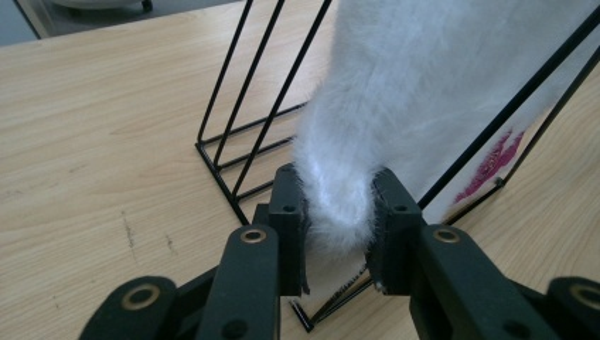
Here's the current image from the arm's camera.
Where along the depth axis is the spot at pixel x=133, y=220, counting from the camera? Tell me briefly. In this image, the depth of the spot at pixel x=133, y=220 is roughly 20.4 centimeters.
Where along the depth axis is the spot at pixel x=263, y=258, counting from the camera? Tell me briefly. In this image, the depth of the spot at pixel x=263, y=258 is roughly 6.2 centimeters.
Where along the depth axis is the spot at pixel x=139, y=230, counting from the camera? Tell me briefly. In this image, the depth of the spot at pixel x=139, y=230 is roughly 20.1 centimeters.
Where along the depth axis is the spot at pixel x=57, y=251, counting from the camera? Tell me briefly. In this image, the depth of the spot at pixel x=57, y=251 is roughly 18.8 centimeters.
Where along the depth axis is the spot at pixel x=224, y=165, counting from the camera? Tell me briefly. In this image, the depth of the spot at pixel x=224, y=165 is roughly 23.3 centimeters.
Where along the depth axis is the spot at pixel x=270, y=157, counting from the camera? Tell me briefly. In this image, the depth of the spot at pixel x=270, y=157 is roughly 24.6 centimeters.
